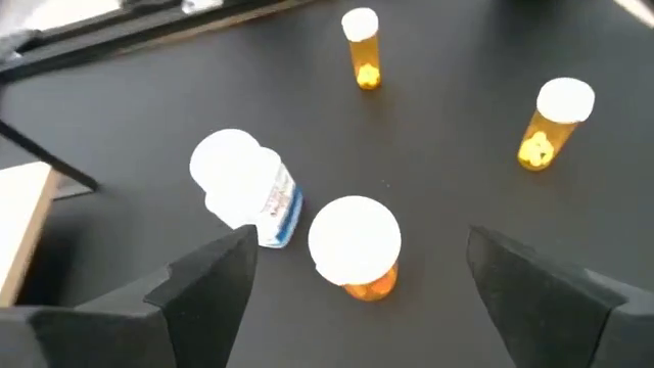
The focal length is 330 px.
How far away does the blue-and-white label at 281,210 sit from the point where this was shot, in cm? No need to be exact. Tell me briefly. The distance between the lens and the blue-and-white label at 281,210 is 22 cm.
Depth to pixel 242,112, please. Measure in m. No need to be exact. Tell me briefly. Seen from the camera, pixel 242,112 lies at a depth of 0.32 m.
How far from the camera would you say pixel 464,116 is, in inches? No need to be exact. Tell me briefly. Pixel 464,116 is at a depth of 11 in.
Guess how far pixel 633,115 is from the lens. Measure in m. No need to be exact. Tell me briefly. Relative to the camera, pixel 633,115 sits at a depth of 0.24 m.
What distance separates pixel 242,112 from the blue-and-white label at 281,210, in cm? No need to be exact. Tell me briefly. A straight line from pixel 242,112 to the blue-and-white label at 281,210 would be 14 cm long.
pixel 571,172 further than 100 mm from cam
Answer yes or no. yes
